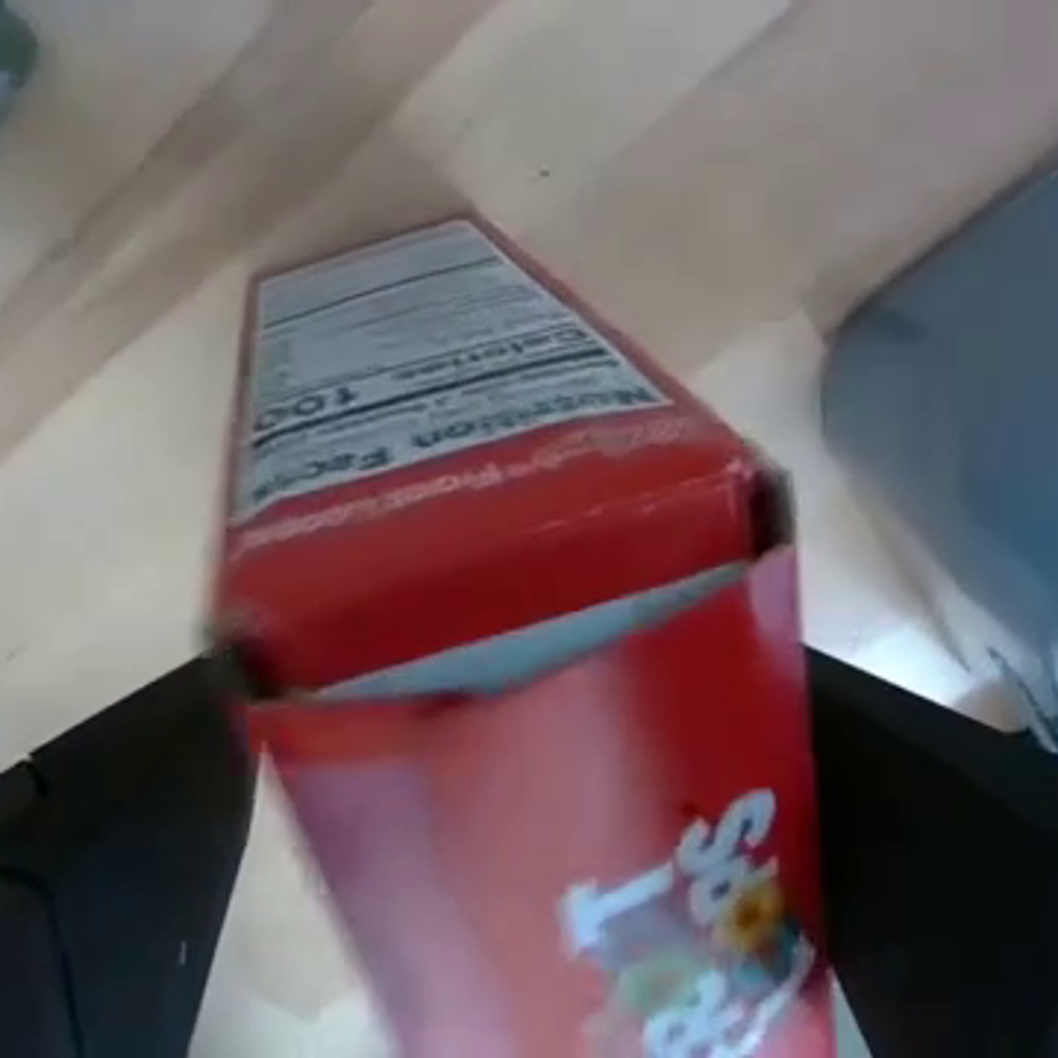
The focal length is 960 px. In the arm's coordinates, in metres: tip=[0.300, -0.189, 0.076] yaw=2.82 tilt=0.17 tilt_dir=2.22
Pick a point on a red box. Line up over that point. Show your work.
Red box: at (524, 706)
Spot straight below the gripper: (526, 689)
Error right in the image ≈ -0.011 m
Error up in the image ≈ 0.027 m
Image right, in the arm's axes = (cos(yaw), sin(yaw)) = (cos(2.82), sin(2.82)) = (-0.949, 0.316)
Image up, in the arm's axes = (-sin(yaw), cos(yaw)) = (-0.316, -0.949)
Move = error right × image right + error up × image up = -0.011 × (-0.949, 0.316) + 0.027 × (-0.316, -0.949) = (0.002, -0.029) m
Target = tip + move = (0.300, -0.189) + (0.002, -0.029) = (0.302, -0.218) m
Length of the move = √(0.002² + (-0.029)²) = 0.029 m
Lined up to begin with (within 0.02 m)? 0.029 ≥ 0.02, so no
